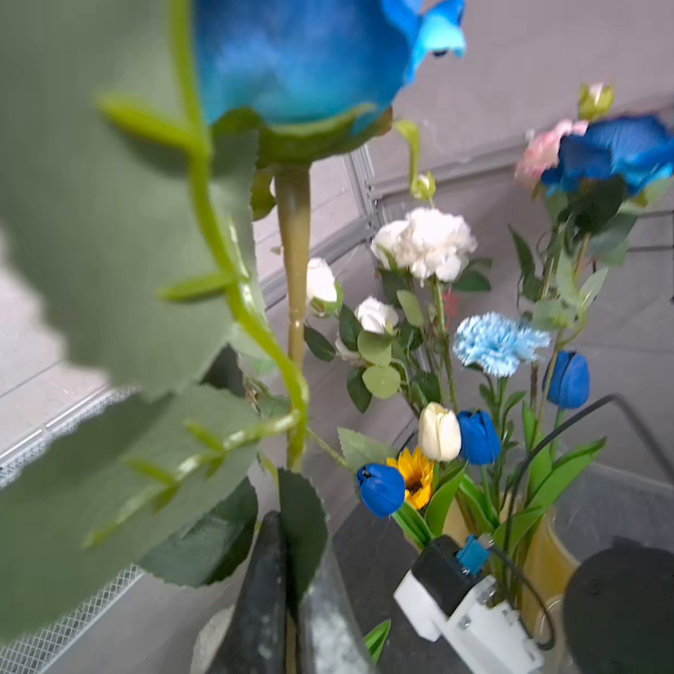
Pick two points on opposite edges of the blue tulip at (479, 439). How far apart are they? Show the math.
Real size: about 4.1 cm
Opposite edges: (477, 412), (482, 464)
Apparent size = sqrt((482 - 477)^2 + (464 - 412)^2) = 52 px
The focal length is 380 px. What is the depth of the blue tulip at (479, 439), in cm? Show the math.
Distance = focal length * real size / apparent size = 380 * 4.1 / 52 = 30.0 cm
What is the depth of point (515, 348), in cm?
29.4
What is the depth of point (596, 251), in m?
0.29
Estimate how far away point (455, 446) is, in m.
0.30
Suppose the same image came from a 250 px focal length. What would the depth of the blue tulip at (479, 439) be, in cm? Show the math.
Distance = focal length * real size / apparent size = 250 * 4.1 / 52 = 19.7 cm
